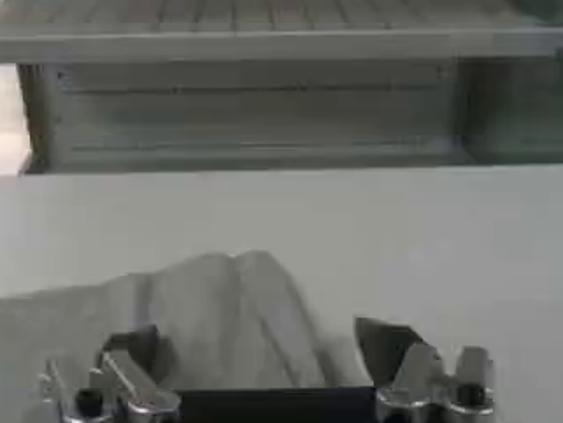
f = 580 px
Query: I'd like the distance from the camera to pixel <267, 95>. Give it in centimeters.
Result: 123.9 centimeters
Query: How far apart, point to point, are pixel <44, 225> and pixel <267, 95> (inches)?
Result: 38.8 inches
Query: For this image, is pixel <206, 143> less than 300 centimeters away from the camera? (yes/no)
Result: yes
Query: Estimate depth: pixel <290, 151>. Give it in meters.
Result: 1.298 meters
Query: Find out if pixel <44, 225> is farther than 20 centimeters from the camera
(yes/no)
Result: yes
